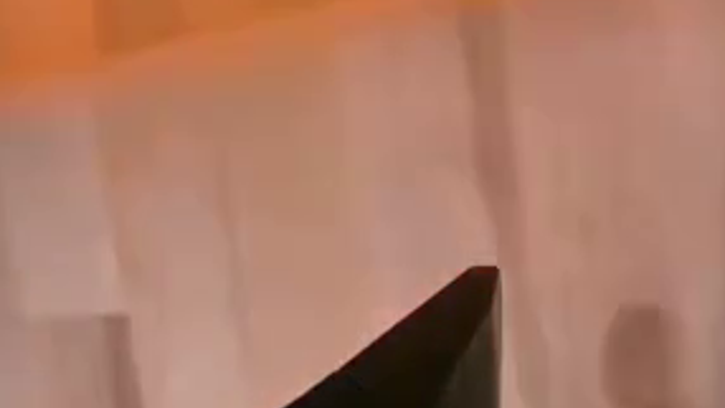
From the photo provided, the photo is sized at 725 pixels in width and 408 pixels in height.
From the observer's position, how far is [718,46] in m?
0.17

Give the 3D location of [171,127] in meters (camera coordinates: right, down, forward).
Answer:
(-0.053, -0.022, 0.252)

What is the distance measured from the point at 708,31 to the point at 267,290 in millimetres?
140

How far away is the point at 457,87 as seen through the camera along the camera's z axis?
0.20m

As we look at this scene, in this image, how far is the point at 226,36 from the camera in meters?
0.24

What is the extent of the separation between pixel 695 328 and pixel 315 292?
103 millimetres

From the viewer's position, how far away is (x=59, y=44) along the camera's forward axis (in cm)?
26.9

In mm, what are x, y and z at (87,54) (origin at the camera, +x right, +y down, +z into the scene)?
(-79, -45, 264)

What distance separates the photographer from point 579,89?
0.609 feet

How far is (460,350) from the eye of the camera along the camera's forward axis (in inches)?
3.10

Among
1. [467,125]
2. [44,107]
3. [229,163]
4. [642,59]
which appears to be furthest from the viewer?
[44,107]

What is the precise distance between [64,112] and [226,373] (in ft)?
0.31

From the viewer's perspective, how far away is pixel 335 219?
22.7cm

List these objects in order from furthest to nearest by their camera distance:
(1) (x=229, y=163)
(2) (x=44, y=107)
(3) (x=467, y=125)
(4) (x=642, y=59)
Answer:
(2) (x=44, y=107)
(1) (x=229, y=163)
(3) (x=467, y=125)
(4) (x=642, y=59)

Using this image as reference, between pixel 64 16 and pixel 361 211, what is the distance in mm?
113

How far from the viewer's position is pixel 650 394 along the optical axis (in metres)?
0.19

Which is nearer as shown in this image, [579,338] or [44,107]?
[579,338]

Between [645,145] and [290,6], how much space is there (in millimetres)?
102

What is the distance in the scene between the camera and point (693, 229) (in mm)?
177

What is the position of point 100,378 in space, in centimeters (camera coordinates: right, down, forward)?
(-7.8, 5.4, 28.2)

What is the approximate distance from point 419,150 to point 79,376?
14.3 centimetres

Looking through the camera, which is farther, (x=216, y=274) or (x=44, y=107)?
(x=44, y=107)

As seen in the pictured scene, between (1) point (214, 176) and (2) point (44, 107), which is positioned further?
(2) point (44, 107)
